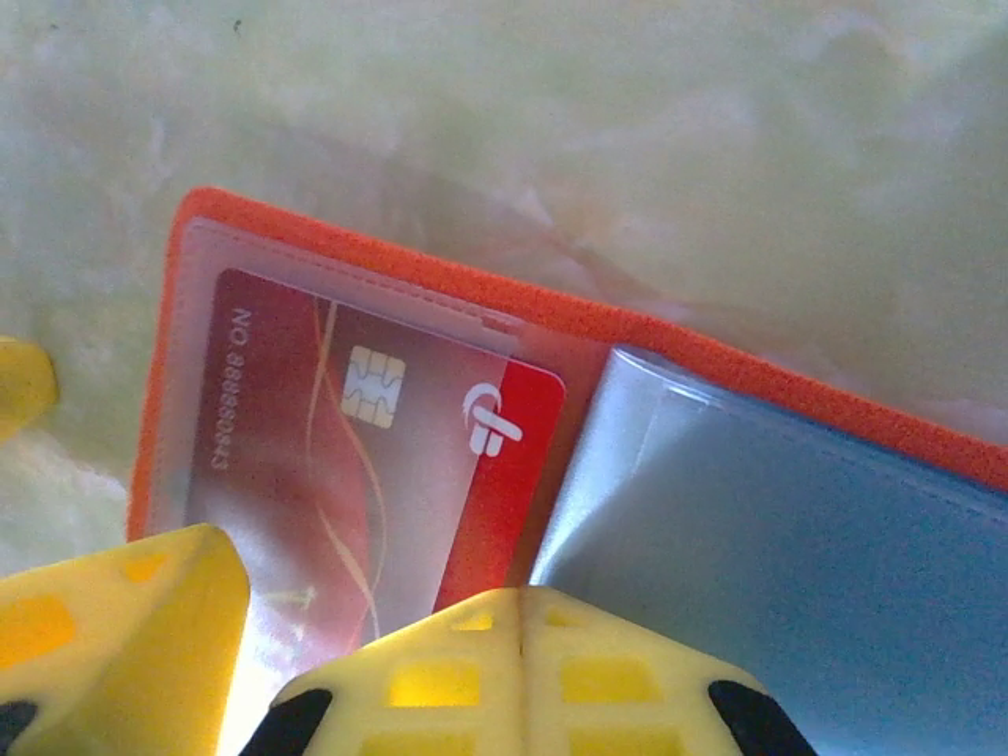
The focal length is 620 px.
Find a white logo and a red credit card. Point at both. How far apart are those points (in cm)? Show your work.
White logo: at (492, 429), depth ≈ 8.7 cm
Red credit card: at (372, 448), depth ≈ 9.2 cm
Offset in the image plane ≈ 1.8 cm
Depth offset = 9.2 - 8.7 = 0.5 cm
Distance = √(offset in the image plane² + depth offset²) = √(1.8² + 0.5²) = 1.9 cm
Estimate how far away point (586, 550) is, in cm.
8.6
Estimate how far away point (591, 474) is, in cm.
8.4
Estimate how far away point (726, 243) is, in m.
0.08
